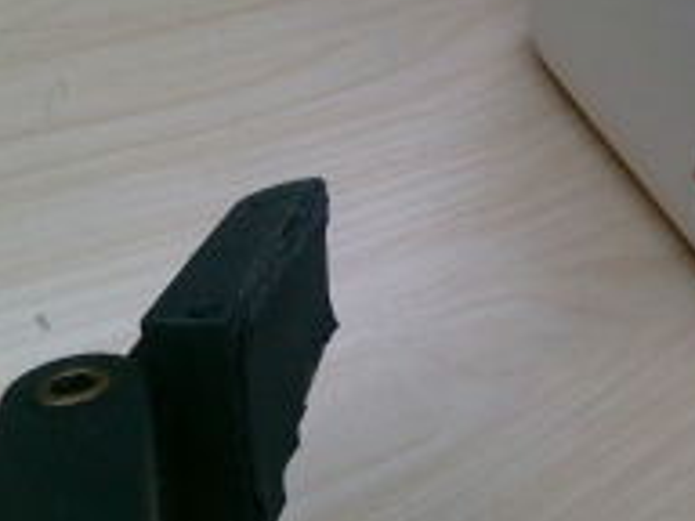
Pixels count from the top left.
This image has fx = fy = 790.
Say the depth of the point at (675, 226).
Answer: 244 mm
What is the direct line distance between the point at (512, 113) and the point at (70, 99)?
Answer: 146 mm
Say which is more distant from the camera: the point at (280, 233) or the point at (512, 113).
Answer: the point at (512, 113)
